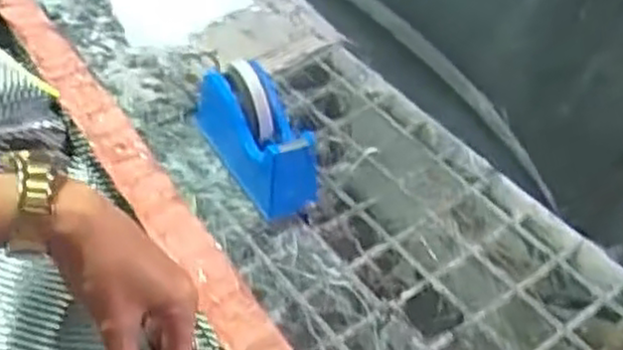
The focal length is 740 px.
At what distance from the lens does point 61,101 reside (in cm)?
62.8

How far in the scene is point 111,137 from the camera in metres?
0.615

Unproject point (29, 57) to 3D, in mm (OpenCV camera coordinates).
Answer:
(-258, -108, 672)

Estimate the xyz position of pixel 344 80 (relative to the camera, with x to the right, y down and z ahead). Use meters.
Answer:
(0.038, -0.110, 0.852)

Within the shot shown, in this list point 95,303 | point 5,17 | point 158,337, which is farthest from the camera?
point 5,17

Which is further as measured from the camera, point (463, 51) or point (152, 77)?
point (463, 51)

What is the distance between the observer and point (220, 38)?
2.955ft

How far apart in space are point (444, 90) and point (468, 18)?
0.174 meters

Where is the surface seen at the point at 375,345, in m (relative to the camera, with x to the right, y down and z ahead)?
(0.054, 0.144, 0.621)

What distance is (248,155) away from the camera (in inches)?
28.33

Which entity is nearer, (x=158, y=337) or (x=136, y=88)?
(x=158, y=337)

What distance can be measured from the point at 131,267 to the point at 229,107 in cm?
35.2

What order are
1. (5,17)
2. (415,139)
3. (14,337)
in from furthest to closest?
1. (415,139)
2. (5,17)
3. (14,337)

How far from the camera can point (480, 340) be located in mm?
616

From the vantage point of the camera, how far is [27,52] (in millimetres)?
674

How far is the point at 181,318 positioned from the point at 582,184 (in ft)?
3.840

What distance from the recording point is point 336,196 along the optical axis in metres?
0.761

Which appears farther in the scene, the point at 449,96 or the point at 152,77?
the point at 449,96

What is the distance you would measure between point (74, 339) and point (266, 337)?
143mm

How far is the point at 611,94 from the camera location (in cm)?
135.7

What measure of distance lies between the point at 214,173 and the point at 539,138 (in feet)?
3.015

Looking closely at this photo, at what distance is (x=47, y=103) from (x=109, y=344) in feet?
0.897

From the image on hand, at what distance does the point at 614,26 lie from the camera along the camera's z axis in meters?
1.338
